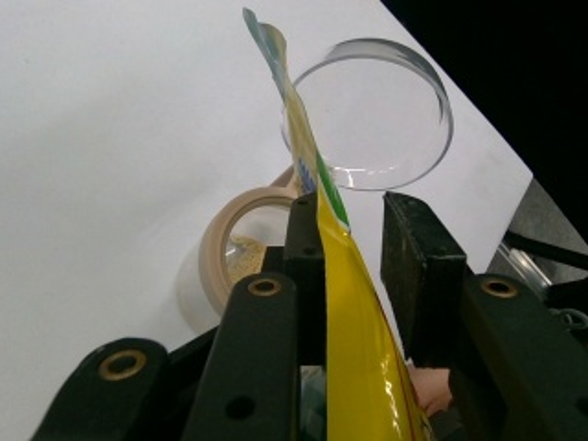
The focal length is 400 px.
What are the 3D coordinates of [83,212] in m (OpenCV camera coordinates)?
(-0.134, -0.005, 0.262)

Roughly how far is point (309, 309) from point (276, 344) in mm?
23

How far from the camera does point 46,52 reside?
28.4 cm

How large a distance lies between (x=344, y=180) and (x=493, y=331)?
0.156m

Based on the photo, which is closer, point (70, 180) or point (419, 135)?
point (419, 135)

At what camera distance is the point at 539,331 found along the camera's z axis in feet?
0.202

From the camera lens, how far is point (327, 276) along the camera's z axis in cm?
8.3

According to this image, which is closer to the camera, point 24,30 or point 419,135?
point 419,135

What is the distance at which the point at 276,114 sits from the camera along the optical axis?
34.5 cm

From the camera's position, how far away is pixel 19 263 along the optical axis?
24.0cm

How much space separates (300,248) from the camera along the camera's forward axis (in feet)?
0.282

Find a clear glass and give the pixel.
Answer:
(372, 114)

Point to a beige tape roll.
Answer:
(234,243)

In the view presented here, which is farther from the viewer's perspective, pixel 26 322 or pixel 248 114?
pixel 248 114

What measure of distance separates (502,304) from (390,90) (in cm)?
12.7

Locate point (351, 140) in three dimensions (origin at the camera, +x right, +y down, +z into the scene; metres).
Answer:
(0.030, -0.041, 0.203)

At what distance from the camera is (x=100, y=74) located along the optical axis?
0.294m

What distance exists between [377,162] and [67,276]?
0.642 ft

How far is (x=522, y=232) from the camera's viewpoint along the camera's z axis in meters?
1.446
